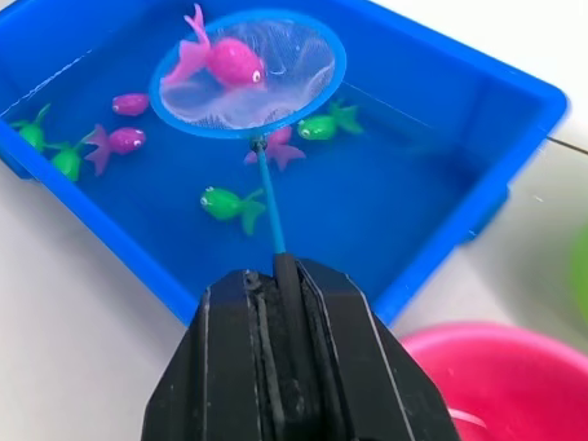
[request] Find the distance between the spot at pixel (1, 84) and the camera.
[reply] around 12.3 inches
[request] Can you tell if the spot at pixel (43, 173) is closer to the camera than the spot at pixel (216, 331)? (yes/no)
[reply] no
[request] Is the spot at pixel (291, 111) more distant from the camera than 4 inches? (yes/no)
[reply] yes
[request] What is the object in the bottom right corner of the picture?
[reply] It is a bright pink, round container, only partly in view.
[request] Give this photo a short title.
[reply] Scooping toy fish with a net
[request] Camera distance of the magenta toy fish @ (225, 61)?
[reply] around 8.7 inches
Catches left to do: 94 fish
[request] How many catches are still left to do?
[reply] There are 94 fish left to catch.
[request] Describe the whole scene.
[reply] A black gripper holds a small blue net over a blue rectangular tub, with a pink toy fish at the net. More pink and green toy fish lie in the tub. The tub rests on a pale surface, with a pink container nearby.
